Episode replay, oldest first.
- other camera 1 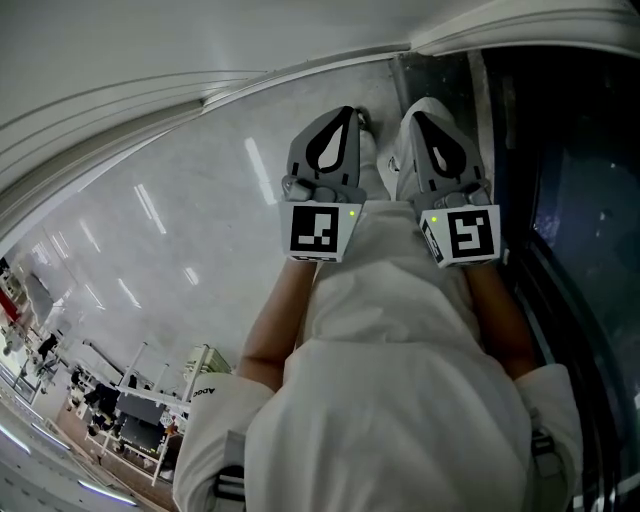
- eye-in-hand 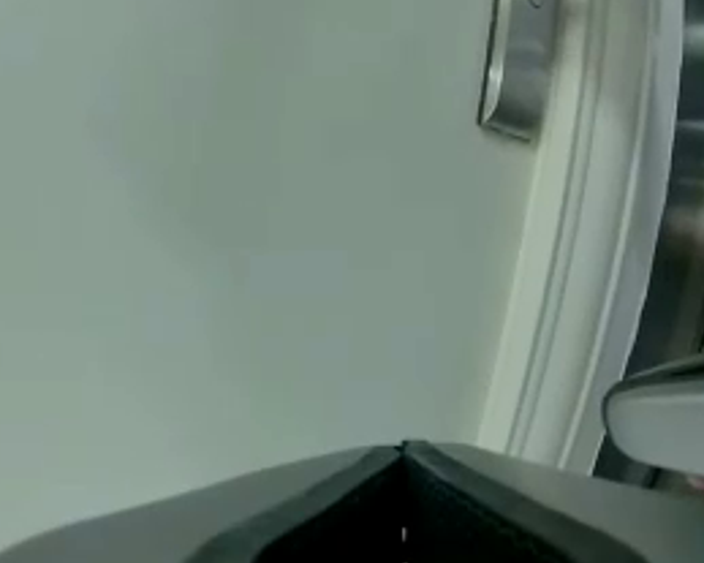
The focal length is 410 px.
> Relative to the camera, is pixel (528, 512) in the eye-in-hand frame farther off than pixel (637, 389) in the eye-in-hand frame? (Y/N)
N.
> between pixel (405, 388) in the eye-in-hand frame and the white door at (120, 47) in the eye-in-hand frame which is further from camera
Probably pixel (405, 388) in the eye-in-hand frame.
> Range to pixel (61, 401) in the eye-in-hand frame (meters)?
Maybe 0.184m.
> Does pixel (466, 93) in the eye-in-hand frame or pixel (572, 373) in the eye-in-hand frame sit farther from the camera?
Looks like pixel (572, 373) in the eye-in-hand frame.
